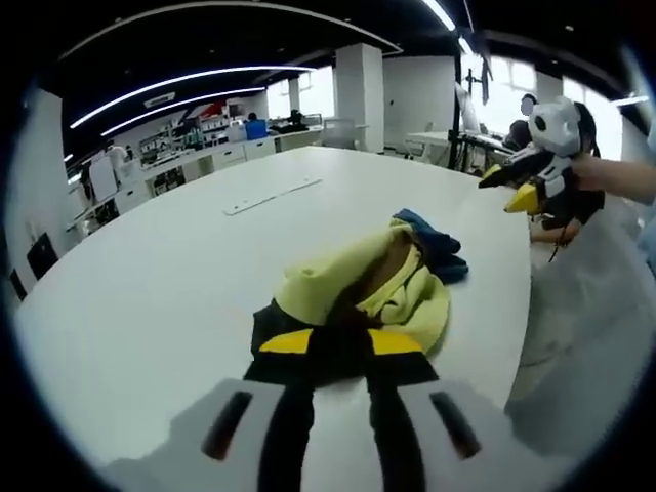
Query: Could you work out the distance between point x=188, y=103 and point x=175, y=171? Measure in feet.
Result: 10 feet
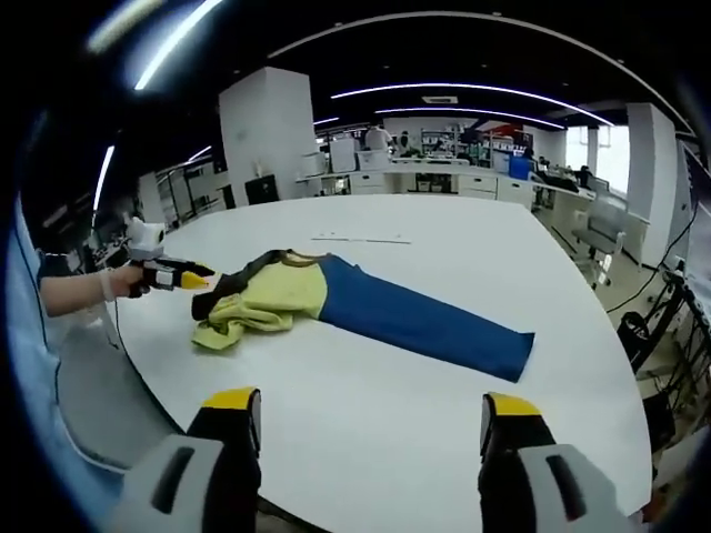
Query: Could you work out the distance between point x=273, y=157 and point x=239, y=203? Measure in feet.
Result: 3 feet
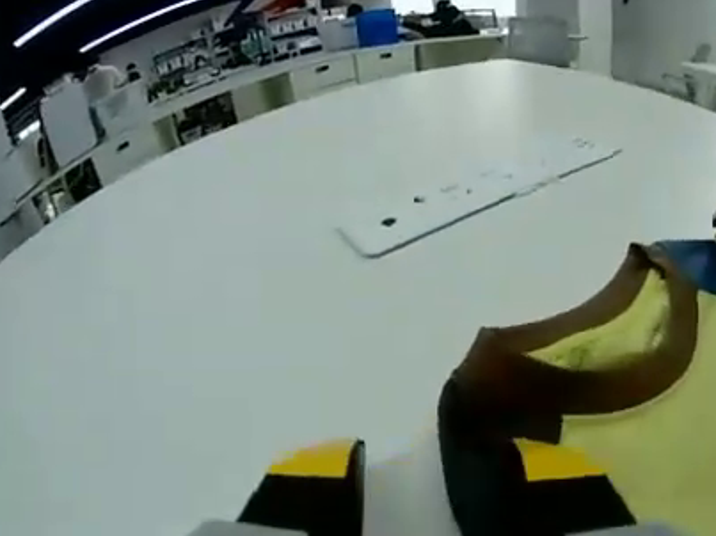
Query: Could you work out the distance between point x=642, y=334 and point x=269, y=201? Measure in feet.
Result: 1 foot
